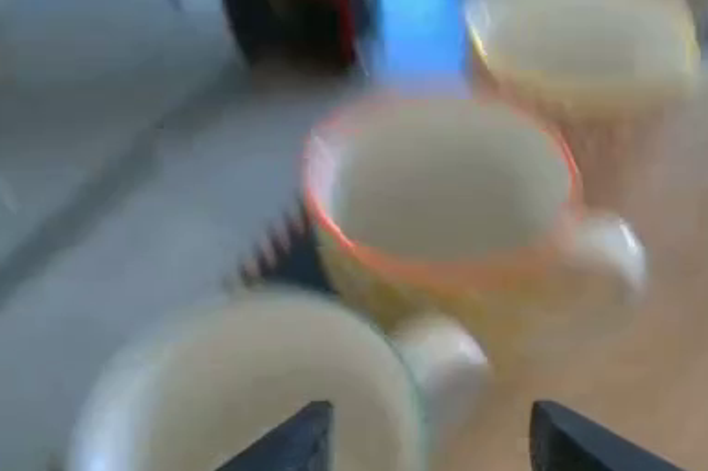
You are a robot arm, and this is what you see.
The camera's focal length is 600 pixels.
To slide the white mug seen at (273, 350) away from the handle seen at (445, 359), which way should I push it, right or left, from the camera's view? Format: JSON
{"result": "left"}
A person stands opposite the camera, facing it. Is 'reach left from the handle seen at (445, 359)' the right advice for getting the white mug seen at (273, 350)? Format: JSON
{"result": "no"}
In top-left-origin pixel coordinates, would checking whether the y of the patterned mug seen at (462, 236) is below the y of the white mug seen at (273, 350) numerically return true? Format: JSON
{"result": "yes"}
